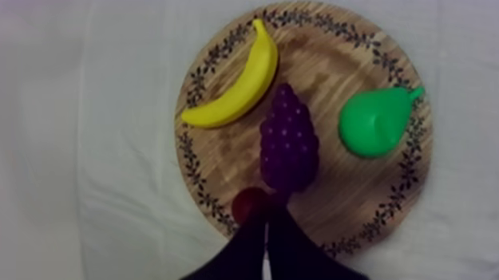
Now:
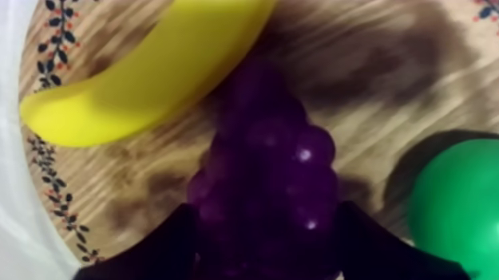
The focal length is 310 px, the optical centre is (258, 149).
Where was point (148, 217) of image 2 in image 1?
[238, 166]
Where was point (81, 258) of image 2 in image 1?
[199, 202]
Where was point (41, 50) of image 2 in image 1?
[189, 94]
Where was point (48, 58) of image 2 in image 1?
[192, 97]
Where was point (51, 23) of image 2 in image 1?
[194, 83]
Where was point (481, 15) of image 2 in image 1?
[355, 46]
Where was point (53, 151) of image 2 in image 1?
[192, 140]
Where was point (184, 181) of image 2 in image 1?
[254, 143]
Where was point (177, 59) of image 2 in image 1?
[247, 85]
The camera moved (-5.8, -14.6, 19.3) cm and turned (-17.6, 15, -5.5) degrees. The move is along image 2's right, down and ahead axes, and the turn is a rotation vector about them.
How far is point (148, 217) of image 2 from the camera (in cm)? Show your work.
Match in image 1: (238, 166)
Lens distortion: too large to triangulate
Depth ~ 17.5 cm
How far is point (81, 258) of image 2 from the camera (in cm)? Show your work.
Match in image 1: (199, 202)
Lens distortion: too large to triangulate
Depth ~ 19.1 cm
